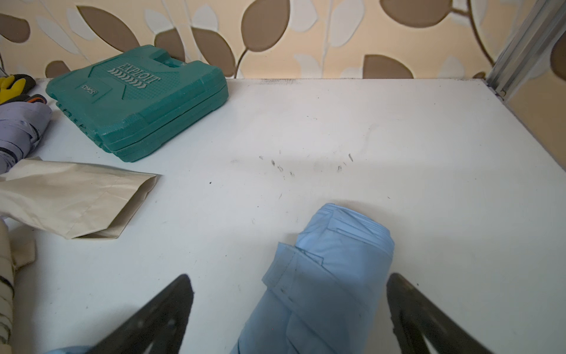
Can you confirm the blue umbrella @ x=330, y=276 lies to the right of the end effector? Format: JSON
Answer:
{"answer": true}
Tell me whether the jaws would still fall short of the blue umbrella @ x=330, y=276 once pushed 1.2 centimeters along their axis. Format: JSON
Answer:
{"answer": true}
